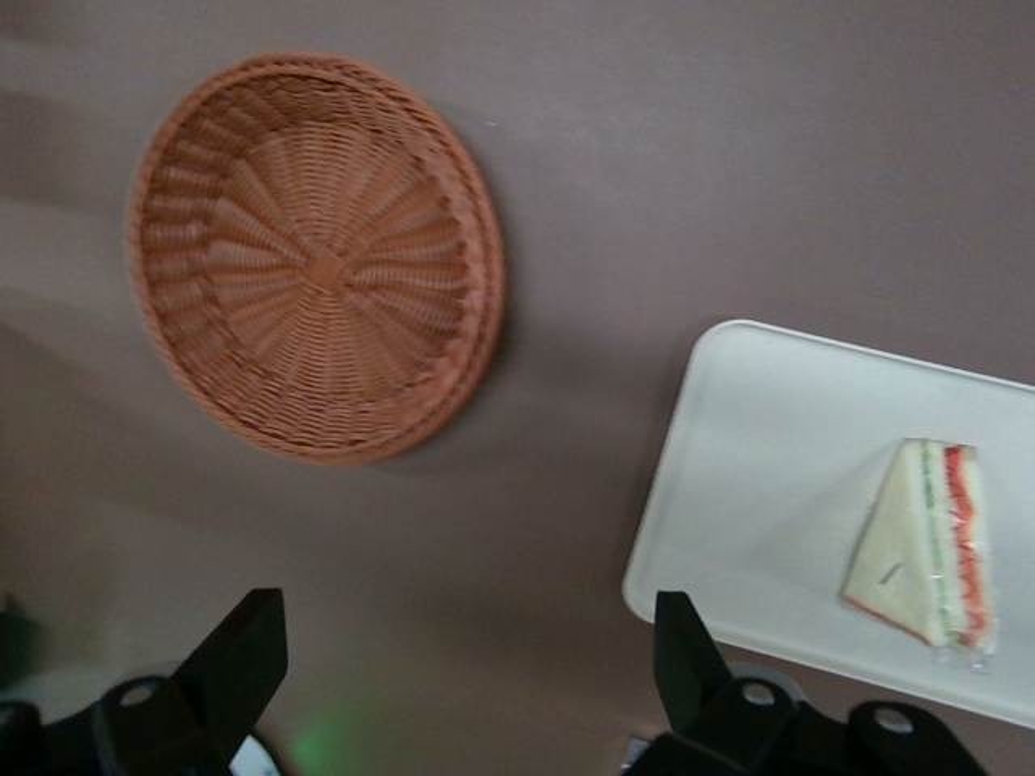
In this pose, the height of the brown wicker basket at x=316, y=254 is 5.9cm.
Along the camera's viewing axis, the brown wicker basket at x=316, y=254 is 49.1cm out.
